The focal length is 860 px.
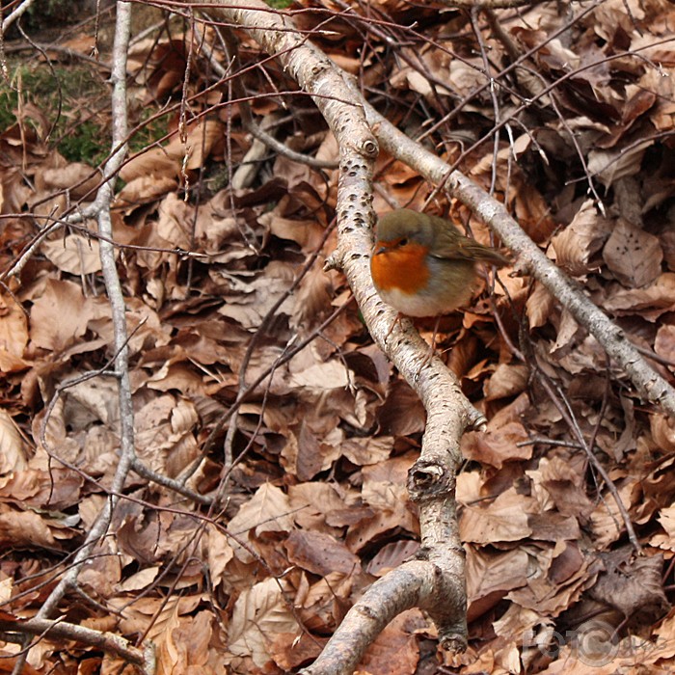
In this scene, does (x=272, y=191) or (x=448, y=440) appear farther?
(x=272, y=191)

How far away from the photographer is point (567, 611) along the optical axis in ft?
9.80

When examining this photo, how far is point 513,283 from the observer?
153 inches

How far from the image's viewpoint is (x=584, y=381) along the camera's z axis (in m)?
3.62

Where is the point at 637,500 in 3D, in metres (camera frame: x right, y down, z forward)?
(1.13, 0.62, 3.24)

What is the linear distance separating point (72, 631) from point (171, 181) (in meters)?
2.83

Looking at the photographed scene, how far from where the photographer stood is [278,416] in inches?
158

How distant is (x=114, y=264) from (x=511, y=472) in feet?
6.00

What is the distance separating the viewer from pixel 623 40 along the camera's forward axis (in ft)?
13.5

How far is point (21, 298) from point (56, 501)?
1.34 metres

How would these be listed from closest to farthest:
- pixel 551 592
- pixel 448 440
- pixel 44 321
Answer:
pixel 448 440
pixel 551 592
pixel 44 321

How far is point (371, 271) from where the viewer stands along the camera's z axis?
106 inches

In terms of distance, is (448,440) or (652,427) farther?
(652,427)

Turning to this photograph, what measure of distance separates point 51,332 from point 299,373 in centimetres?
129

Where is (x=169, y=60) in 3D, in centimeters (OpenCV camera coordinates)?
(-99, -163, 507)

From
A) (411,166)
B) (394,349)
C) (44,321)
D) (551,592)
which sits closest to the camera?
(394,349)

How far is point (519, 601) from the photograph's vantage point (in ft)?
9.96

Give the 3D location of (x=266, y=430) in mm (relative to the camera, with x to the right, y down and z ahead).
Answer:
(-326, 428, 3959)

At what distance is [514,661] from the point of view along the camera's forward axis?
279 cm

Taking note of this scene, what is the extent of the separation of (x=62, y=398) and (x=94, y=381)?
180 millimetres

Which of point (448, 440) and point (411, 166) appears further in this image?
point (411, 166)

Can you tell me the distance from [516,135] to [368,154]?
5.88 ft

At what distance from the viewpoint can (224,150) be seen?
5.02 metres
